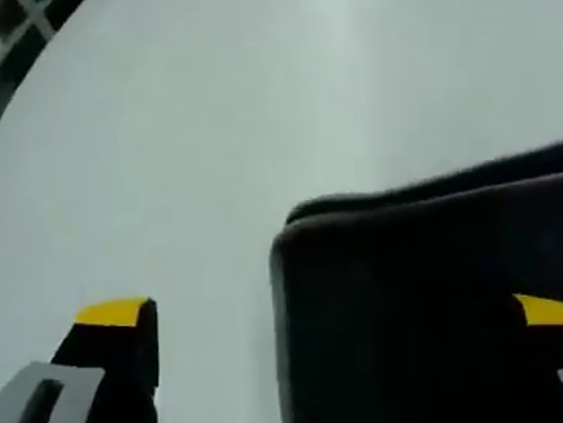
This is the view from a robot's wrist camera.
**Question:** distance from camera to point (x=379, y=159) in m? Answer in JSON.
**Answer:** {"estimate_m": 0.228}

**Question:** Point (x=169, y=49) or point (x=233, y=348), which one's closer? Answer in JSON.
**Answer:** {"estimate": "point (x=233, y=348)"}

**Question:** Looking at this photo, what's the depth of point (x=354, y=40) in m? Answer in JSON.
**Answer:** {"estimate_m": 0.286}

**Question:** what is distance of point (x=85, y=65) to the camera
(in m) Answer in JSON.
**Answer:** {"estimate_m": 0.449}

